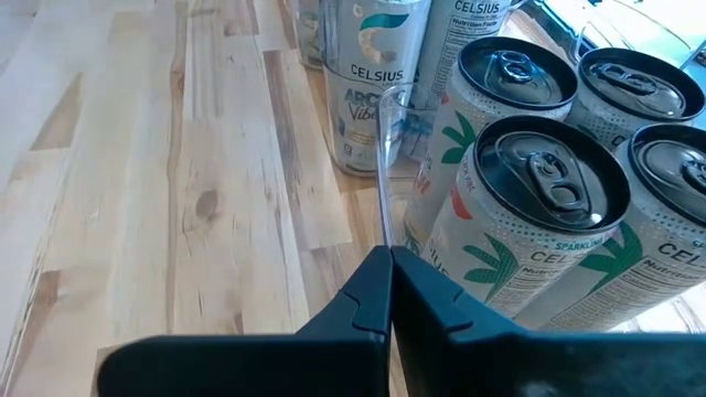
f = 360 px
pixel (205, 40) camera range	0.44 m.
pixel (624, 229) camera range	0.15 m.
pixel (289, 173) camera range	0.32 m.
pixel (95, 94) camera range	0.36 m.
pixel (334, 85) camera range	0.27 m.
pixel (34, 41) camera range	0.41 m.
